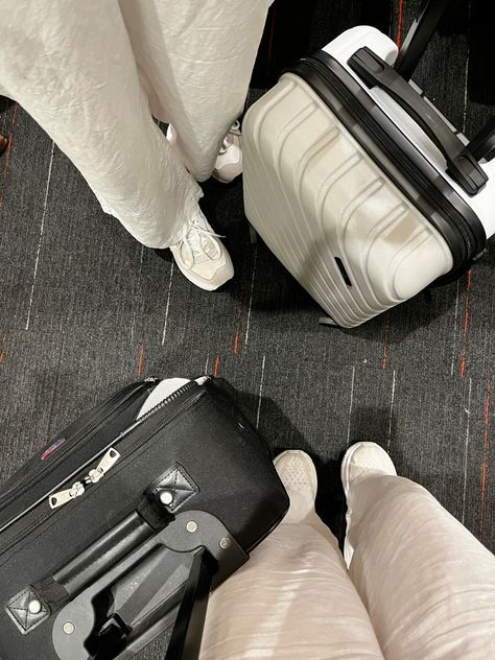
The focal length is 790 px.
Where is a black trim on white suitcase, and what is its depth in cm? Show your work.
Position in the image: (395, 156)
Opposite edges: (309, 57), (480, 252)
Apparent span = sqrt((480 - 309)^2 + (252 - 57)^2) = 259 px
Physical span ≈ 33.8 cm
Distance = focal length * physical span / apparent span = 790 * 33.8 / 259 = 103.1 cm
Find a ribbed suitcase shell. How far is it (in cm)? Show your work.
Position in the image: (335, 201)
Opposite edges: (279, 81), (385, 309)
Apparent span = sqrt((385 - 279)^2 + (309 - 81)^2) = 251 px
Physical span ≈ 33.8 cm
Distance = focal length * physical span / apparent span = 790 * 33.8 / 251 = 106.4 cm
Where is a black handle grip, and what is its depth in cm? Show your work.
Position in the image: (422, 118)
Opposite edges: (358, 50), (484, 185)
Apparent span = sqrt((484 - 358)^2 + (185 - 50)^2) = 185 px
Physical span ≈ 23.6 cm
Distance = focal length * physical span / apparent span = 790 * 23.6 / 185 = 100.8 cm
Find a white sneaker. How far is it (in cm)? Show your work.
Position in the image: (361, 470)
Opposite edges: (346, 563), (371, 443)
Apparent span = sqrt((371 - 346)^2 + (563 - 443)^2) = 123 px
Physical span ≈ 22.2 cm
Distance = focal length * physical span / apparent span = 790 * 22.2 / 123 = 142.6 cm
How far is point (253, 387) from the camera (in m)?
1.498
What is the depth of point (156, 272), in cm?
152.4
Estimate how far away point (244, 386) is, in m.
1.500
